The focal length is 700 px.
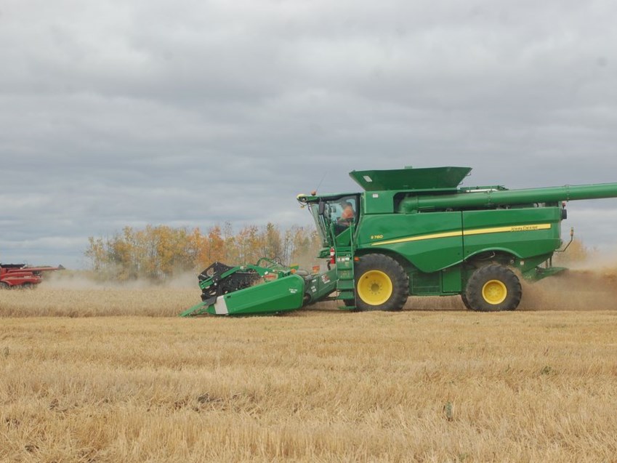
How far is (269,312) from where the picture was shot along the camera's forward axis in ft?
49.6

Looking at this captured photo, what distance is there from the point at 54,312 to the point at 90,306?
804 mm

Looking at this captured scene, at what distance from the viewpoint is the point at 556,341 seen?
8.90 m

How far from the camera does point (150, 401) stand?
4873mm

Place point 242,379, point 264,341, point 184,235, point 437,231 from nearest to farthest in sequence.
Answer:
point 242,379, point 264,341, point 437,231, point 184,235

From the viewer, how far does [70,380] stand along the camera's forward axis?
5.32 meters

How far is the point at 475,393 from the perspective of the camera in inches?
200

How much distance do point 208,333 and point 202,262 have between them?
140 feet

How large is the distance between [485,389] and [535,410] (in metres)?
0.73

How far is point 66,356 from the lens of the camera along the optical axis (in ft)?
24.1

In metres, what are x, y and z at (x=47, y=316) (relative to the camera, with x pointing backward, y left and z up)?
(-15.81, 5.91, -1.93)

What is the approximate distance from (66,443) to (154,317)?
11.8 m

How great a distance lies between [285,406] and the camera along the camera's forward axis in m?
4.85

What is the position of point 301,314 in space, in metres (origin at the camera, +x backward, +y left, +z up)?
(-15.46, 0.16, -1.83)

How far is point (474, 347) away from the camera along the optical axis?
8048mm

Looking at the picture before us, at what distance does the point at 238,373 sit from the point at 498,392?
7.00 feet

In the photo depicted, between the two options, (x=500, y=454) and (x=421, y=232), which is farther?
(x=421, y=232)

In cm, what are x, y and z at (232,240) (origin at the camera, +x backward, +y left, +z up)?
(-5298, 578, -66)

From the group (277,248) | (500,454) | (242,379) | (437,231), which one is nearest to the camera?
(500,454)

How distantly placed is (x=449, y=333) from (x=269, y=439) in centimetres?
671

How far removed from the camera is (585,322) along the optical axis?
1182 centimetres

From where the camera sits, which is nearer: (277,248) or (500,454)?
(500,454)

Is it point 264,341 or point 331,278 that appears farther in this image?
point 331,278
